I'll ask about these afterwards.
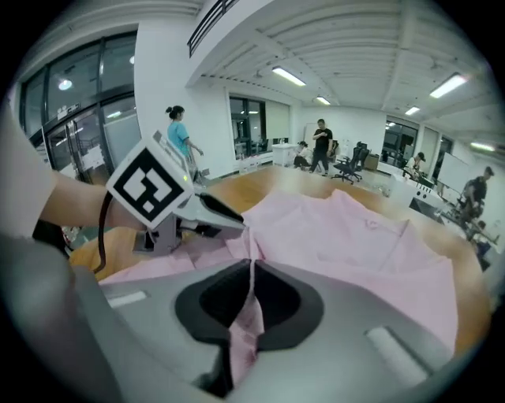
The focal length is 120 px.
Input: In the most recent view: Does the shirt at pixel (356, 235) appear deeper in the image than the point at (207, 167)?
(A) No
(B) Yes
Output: (A) No
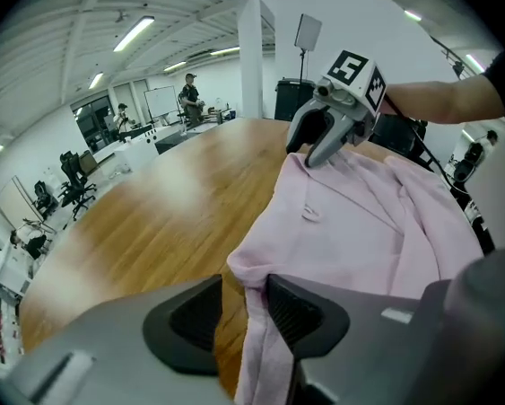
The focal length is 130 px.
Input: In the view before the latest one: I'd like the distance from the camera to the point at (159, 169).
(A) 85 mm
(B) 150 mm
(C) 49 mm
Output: (A) 85 mm
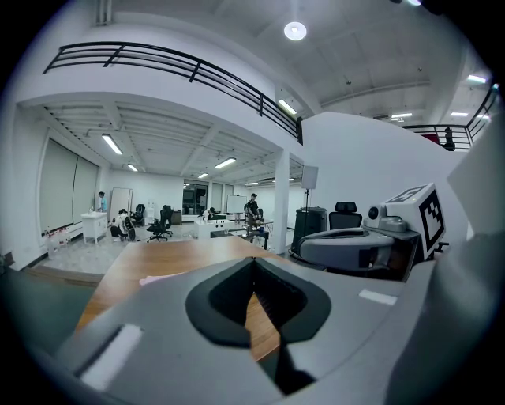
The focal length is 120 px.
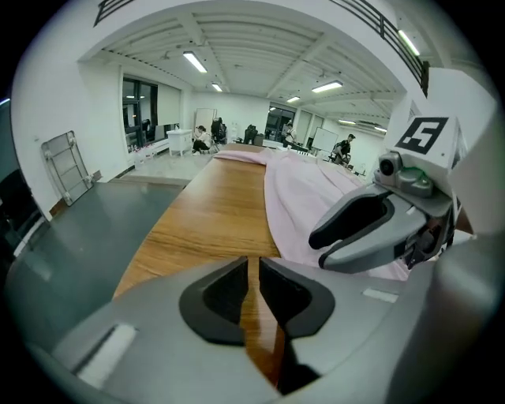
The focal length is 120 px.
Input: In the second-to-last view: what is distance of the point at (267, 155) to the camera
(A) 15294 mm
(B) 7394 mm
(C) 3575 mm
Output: (C) 3575 mm
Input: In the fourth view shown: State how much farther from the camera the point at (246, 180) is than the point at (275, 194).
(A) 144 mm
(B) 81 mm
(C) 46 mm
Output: (C) 46 mm
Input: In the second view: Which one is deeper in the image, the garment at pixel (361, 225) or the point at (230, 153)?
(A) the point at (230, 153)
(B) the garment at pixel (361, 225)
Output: (A) the point at (230, 153)
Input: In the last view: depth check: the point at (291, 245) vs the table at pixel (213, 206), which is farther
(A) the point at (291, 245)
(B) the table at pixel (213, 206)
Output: (B) the table at pixel (213, 206)
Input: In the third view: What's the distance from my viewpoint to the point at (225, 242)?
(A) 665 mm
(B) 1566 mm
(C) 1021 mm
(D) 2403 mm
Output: (C) 1021 mm
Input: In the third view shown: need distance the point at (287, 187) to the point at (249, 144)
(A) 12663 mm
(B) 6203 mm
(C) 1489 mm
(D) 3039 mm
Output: (C) 1489 mm
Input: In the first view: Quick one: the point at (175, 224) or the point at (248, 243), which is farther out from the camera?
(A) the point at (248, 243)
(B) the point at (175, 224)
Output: (A) the point at (248, 243)
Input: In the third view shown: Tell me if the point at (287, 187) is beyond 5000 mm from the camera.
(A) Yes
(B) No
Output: (B) No
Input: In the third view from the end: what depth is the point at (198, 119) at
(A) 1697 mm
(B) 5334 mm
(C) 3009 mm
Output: (C) 3009 mm
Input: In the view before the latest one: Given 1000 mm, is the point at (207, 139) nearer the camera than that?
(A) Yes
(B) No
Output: (B) No
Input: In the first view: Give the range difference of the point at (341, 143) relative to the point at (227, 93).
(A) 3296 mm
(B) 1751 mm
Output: (B) 1751 mm
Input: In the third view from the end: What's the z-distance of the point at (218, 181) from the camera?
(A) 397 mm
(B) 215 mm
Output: (B) 215 mm
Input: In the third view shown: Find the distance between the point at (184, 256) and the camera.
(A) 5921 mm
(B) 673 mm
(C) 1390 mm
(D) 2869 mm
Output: (B) 673 mm
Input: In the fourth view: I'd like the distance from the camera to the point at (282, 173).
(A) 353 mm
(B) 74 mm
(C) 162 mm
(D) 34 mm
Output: (A) 353 mm
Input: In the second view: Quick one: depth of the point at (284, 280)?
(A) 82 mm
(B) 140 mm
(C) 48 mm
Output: (A) 82 mm
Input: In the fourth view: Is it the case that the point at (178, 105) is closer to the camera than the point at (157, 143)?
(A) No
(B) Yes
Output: (A) No
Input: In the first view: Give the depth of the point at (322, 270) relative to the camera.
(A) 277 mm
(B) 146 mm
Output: (B) 146 mm
